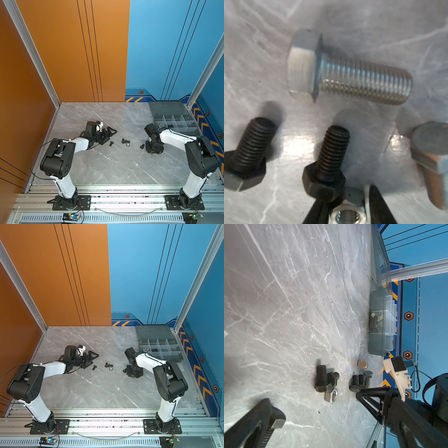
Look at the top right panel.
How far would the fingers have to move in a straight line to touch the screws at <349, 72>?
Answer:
78 millimeters.
